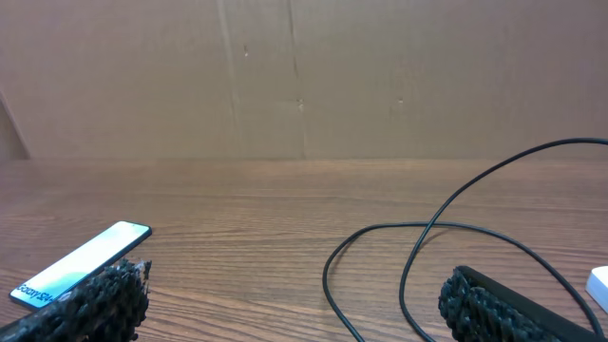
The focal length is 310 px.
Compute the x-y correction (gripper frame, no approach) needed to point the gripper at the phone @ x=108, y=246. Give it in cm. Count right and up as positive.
[-27.3, -20.6]
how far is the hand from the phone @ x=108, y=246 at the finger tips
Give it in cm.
43.8
